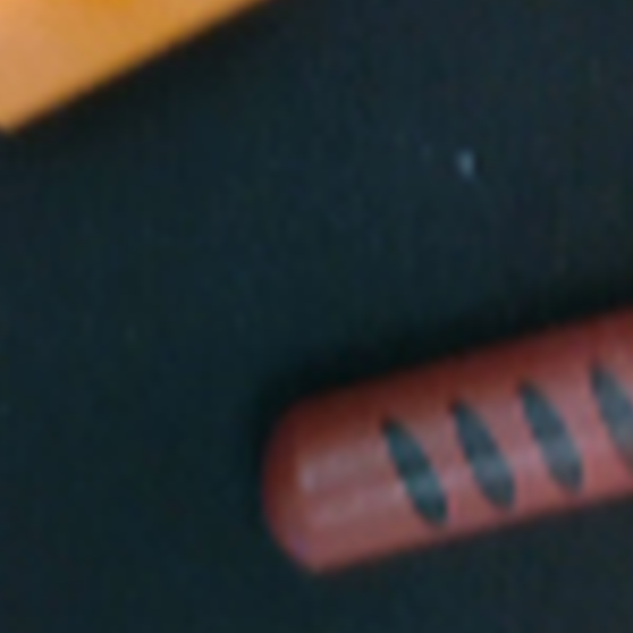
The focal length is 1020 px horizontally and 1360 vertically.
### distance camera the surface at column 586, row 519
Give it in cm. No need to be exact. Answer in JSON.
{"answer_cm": 18}

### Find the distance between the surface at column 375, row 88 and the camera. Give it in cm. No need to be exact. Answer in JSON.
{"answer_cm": 15}

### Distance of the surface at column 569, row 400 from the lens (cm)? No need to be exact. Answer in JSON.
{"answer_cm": 16}

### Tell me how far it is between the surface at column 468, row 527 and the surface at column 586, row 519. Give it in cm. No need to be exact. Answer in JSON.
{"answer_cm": 3}

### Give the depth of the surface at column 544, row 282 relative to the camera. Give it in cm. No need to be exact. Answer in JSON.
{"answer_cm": 16}

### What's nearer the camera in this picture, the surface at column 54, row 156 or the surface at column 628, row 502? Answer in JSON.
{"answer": "surface at column 54, row 156"}

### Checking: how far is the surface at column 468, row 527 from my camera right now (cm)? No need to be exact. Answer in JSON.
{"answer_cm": 16}

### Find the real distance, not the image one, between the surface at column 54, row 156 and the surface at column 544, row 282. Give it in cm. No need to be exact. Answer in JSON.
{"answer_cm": 8}

